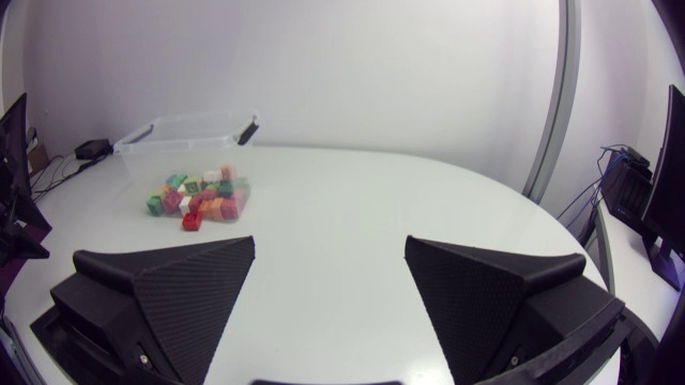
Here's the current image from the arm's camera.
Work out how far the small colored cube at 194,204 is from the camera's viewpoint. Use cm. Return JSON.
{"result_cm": 42.2}
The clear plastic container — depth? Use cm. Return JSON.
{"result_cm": 33.9}
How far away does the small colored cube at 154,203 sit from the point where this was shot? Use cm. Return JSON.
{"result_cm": 41.5}
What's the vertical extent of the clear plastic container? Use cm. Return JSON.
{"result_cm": 17.8}
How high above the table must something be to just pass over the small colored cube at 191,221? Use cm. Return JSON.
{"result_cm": 2.1}
